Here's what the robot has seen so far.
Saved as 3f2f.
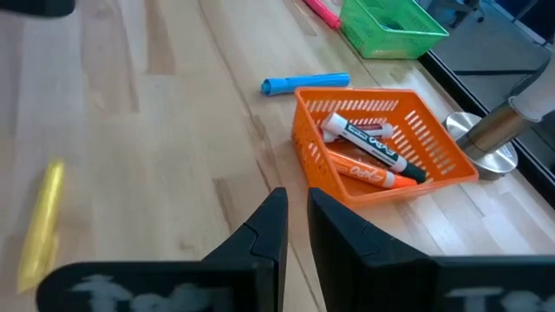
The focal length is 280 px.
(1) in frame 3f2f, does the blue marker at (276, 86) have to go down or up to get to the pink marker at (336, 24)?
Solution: up
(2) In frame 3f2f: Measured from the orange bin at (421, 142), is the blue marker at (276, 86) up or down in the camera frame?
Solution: up
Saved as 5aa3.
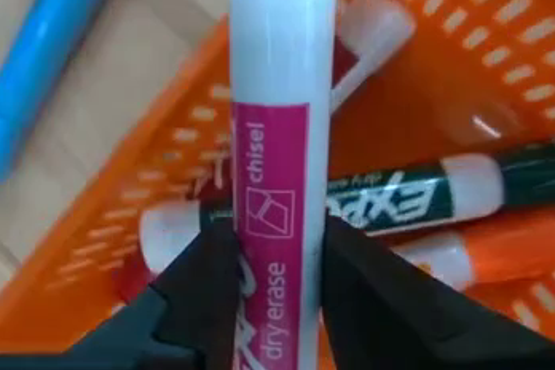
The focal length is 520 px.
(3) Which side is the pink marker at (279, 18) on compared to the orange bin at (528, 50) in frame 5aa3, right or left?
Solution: left
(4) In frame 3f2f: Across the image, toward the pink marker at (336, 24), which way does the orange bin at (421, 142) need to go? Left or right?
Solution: left
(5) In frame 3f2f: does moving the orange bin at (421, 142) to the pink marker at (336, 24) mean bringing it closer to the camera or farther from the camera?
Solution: farther
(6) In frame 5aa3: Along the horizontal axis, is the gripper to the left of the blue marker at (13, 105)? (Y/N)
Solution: N
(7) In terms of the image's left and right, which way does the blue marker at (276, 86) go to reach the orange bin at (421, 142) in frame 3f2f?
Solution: right
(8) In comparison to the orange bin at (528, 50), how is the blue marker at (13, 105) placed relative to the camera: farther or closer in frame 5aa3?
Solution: farther
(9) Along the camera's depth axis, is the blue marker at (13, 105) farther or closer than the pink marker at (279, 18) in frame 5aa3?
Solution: farther
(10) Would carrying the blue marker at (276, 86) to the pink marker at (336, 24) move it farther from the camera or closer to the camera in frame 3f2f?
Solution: farther
